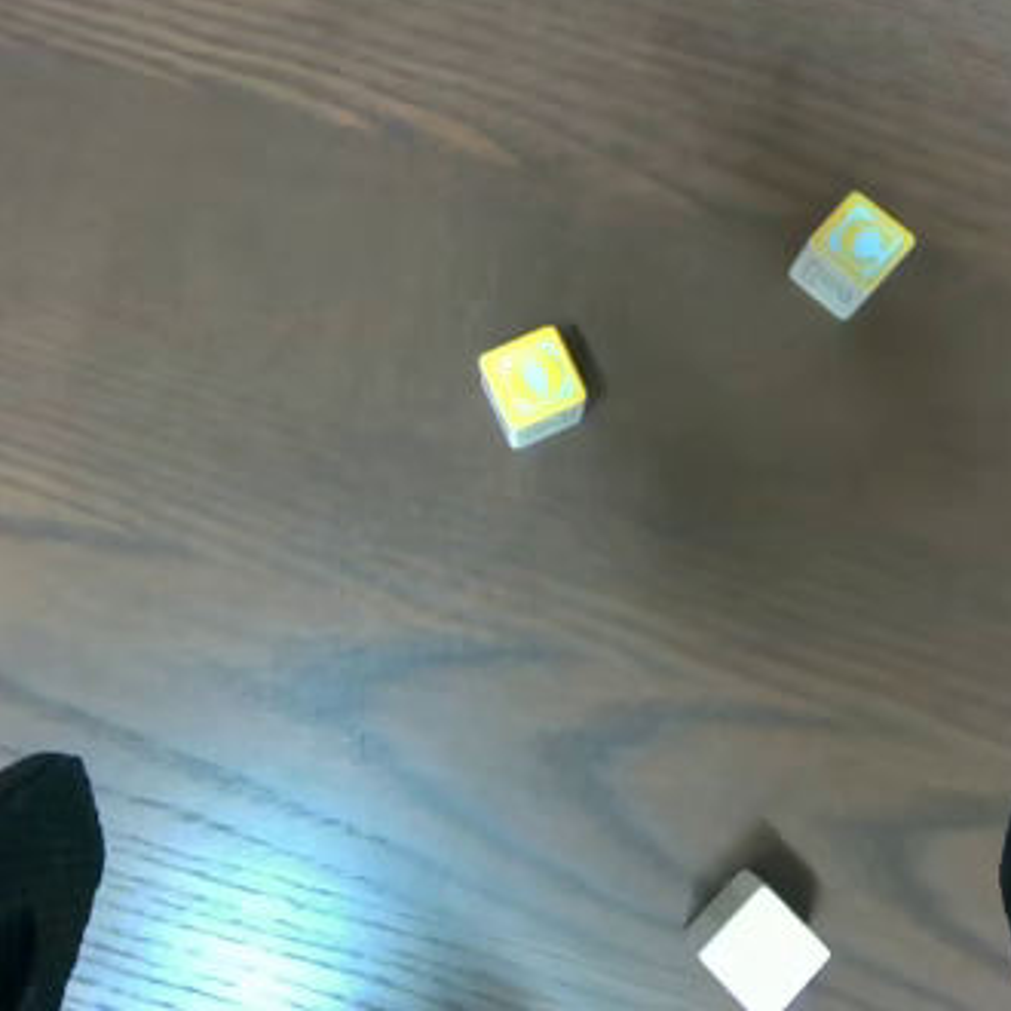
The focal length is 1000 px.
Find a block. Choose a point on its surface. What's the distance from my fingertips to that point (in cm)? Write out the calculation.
Where the fingertips would meet: pixel (535, 812), depth ≈ 9.5 cm
Block: pixel (859, 246), depth ≈ 36.2 cm
Forward = object depth - fingertip depth = 36.2 - 9.5 = 26.7 cm
Right of the fingertips ≈ 11.5 cm
Down from the fingertips ≈ -11.2 cm
Distance = sqrt(forward^2 + right^2 + down^2) = sqrt(26.7^2 + 11.5^2 + (-11.2)^2) = 31.2 cm
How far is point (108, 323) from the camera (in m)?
0.379
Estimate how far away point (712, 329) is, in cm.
38.5
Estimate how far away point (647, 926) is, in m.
0.336
